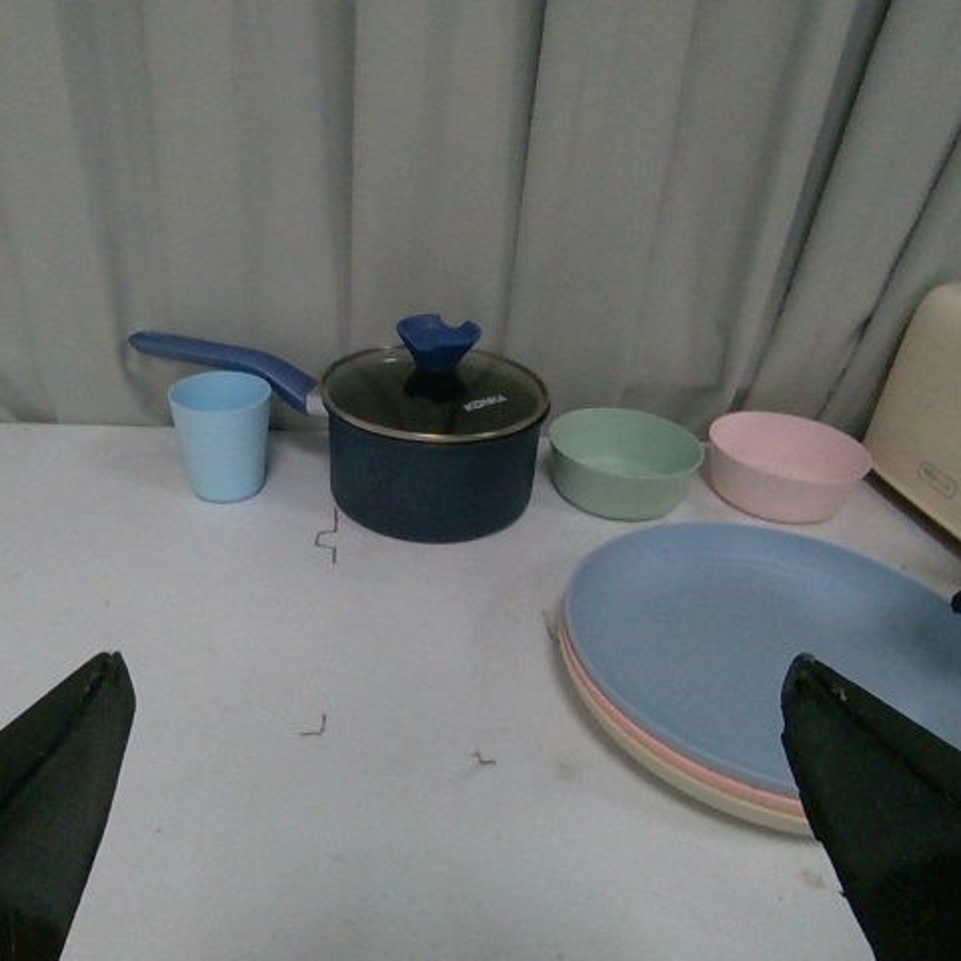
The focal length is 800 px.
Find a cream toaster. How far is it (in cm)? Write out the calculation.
Pixel: (959, 411)
Edges: (935, 289), (935, 523)
Size in pixels = 523 − 289 = 234 px
Actual size ≈ 18.1 cm
Distance = focal length × actual size ÷ size in pixels = 800 × 18.1 ÷ 234 = 61.9 cm
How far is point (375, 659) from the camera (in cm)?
47.2
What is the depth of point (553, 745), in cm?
41.9
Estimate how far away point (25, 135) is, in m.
0.567
